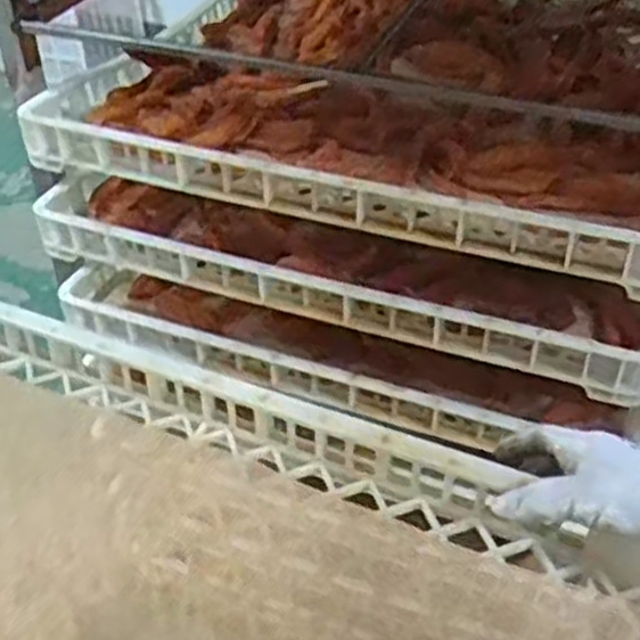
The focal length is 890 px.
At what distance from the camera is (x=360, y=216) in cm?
82.3

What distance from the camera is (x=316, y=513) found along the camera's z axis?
1.978 ft

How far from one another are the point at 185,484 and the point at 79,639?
122 millimetres

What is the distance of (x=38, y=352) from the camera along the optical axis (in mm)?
714

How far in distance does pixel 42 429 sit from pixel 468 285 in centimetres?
48.0

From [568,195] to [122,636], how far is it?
0.548m

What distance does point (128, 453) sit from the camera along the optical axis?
631 millimetres

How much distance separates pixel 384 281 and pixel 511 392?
0.183 metres

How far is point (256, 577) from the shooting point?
0.576 m

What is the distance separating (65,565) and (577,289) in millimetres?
559

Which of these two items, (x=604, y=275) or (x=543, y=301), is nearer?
(x=604, y=275)

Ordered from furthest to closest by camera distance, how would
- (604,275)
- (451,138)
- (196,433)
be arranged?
(451,138) > (604,275) > (196,433)

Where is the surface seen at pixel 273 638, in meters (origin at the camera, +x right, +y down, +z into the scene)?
(-0.029, 0.194, 0.547)

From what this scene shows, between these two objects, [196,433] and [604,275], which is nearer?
[196,433]

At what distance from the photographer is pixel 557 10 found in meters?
1.165

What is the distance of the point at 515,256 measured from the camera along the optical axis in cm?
79.1

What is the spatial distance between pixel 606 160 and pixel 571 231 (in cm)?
20.9

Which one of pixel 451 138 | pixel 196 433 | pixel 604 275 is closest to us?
pixel 196 433

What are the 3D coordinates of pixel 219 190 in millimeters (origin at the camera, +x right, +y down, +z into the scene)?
(-101, -128, 870)

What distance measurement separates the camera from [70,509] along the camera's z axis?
0.610 meters

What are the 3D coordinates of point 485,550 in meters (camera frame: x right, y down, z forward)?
(0.105, 0.147, 0.577)

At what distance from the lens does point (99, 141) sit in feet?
2.898
